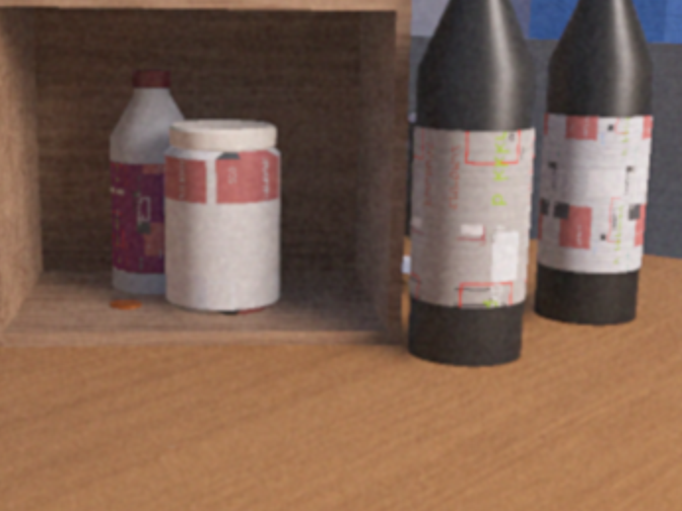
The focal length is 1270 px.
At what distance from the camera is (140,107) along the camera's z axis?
0.946 meters

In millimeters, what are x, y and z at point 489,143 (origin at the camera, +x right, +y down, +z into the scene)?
(91, -69, 787)

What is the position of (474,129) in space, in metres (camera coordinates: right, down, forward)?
(0.081, -0.077, 0.785)

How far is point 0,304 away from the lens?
0.832 metres

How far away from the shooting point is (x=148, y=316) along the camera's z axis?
0.889 m

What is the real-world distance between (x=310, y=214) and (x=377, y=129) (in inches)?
5.90

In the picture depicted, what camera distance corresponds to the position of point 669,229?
4.653ft

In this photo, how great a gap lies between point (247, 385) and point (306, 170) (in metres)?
0.312

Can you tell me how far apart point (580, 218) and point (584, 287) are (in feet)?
0.165

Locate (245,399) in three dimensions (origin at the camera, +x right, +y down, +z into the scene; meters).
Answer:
(-0.056, 0.084, 0.738)

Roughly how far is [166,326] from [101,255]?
195 millimetres

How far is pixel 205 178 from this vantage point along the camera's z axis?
0.871 meters

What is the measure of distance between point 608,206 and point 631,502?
0.352 meters

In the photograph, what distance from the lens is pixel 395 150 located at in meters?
0.838

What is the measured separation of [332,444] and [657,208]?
0.851 m

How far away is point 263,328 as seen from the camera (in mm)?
863

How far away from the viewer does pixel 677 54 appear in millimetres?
1385

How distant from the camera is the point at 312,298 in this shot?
0.953 metres
